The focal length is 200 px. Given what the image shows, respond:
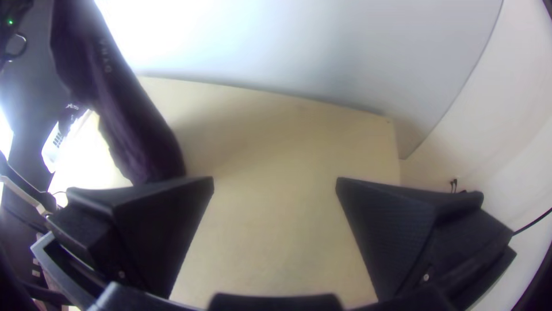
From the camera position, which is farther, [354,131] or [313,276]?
[354,131]

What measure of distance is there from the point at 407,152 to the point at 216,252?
954mm

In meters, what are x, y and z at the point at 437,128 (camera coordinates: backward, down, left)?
(-0.665, -0.015, -0.720)

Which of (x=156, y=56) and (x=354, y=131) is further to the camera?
(x=156, y=56)

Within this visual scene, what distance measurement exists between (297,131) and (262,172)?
6.04 inches

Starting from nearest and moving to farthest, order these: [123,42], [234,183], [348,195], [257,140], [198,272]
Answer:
1. [348,195]
2. [198,272]
3. [234,183]
4. [257,140]
5. [123,42]

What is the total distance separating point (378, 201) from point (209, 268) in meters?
0.41

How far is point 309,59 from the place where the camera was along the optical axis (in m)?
0.62

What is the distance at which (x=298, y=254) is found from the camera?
0.35 meters

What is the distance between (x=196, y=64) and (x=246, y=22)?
31.4cm

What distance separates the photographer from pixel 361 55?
0.55 meters

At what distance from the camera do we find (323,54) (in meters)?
0.59

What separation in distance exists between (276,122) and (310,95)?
0.26 metres

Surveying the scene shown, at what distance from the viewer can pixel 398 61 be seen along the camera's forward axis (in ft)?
1.71

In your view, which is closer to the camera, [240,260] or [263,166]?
[240,260]

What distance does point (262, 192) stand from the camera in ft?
1.44

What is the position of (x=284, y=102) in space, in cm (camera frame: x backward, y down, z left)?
(-60.4, -9.2, -2.4)

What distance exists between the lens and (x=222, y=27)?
0.58m

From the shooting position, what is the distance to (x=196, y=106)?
596 millimetres

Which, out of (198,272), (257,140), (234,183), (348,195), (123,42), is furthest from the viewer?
(123,42)

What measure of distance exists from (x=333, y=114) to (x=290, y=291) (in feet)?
1.59

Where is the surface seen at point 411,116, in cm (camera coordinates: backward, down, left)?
(-66.8, -6.6, -55.2)

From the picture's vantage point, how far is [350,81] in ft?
2.10
